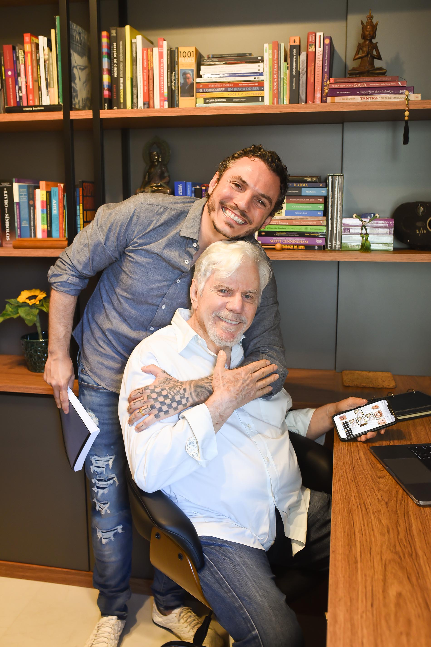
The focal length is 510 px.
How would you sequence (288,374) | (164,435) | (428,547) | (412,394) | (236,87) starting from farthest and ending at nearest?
1. (288,374)
2. (236,87)
3. (412,394)
4. (164,435)
5. (428,547)

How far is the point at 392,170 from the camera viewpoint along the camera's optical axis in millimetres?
2277

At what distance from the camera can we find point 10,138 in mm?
2531

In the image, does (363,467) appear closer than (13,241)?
Yes

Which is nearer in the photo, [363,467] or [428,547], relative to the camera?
[428,547]

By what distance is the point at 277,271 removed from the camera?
2.44m

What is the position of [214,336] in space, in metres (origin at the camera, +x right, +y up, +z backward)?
(0.00, -0.04, -1.54)

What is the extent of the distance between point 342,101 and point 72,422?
1588 millimetres

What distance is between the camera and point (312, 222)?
2.17 m

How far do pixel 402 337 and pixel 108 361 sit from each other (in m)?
1.40

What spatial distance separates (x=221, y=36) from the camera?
7.54ft

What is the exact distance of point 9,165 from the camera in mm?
2555

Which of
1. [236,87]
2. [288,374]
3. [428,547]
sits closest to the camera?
[428,547]

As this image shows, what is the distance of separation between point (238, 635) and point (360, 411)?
0.70 metres

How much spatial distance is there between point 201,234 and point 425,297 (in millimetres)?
1202

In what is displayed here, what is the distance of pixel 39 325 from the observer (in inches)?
89.7

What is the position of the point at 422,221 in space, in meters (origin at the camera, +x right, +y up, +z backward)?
(0.88, 0.43, -2.15)

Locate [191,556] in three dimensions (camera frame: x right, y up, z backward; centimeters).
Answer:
(-6, -60, -131)

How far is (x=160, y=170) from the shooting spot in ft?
7.66

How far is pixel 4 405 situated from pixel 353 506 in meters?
1.59

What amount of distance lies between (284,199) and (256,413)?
943 millimetres

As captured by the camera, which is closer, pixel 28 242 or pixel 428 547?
pixel 428 547

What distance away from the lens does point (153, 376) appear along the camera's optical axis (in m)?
1.46
